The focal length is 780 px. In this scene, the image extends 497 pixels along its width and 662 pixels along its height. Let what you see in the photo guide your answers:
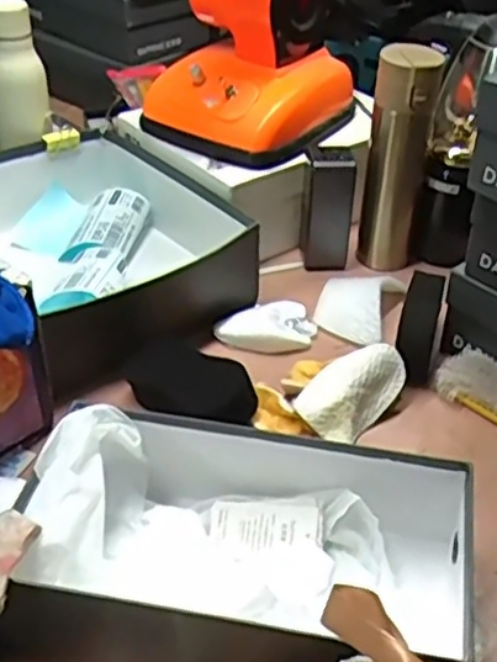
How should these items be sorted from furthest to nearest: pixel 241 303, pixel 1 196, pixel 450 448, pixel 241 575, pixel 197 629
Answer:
1. pixel 1 196
2. pixel 241 303
3. pixel 450 448
4. pixel 241 575
5. pixel 197 629

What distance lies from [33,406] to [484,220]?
41.1 centimetres

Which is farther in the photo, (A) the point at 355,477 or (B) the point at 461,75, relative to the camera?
(B) the point at 461,75

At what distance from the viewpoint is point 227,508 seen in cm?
59.1

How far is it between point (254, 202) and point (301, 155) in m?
0.083

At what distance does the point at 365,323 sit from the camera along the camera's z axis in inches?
30.73

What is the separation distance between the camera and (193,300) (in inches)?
29.83

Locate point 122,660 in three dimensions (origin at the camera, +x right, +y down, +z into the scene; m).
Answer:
(-0.079, 0.209, 0.497)

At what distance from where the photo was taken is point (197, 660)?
47.8 centimetres

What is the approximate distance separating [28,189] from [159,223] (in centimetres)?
15.8

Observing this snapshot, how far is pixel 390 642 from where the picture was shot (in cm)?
36.2

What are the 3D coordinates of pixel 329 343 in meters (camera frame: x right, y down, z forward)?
(0.082, 0.013, 0.785)

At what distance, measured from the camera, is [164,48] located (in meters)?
1.155

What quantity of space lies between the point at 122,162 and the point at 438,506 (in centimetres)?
57.0

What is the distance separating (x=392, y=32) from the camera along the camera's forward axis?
103.3 centimetres

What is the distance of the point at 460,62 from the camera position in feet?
3.119

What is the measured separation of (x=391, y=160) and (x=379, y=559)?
1.425ft

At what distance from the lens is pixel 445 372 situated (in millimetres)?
716

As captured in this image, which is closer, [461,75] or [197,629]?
[197,629]

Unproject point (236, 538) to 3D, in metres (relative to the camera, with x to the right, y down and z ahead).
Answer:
(-0.009, 0.153, 0.577)

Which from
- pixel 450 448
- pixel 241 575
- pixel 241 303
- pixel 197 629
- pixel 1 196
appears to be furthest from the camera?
pixel 1 196

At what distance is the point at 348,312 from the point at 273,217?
0.168m

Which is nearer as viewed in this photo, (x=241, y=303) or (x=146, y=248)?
(x=241, y=303)
